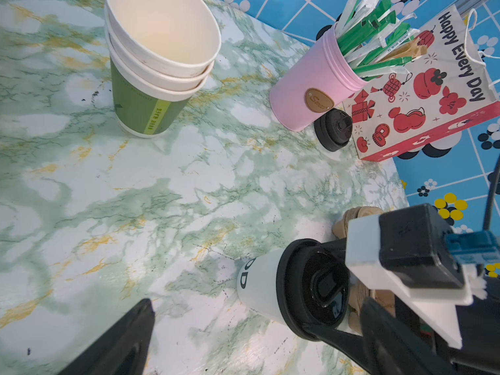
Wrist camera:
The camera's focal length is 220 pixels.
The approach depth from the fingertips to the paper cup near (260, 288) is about 102 mm.
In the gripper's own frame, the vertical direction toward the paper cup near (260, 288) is down.
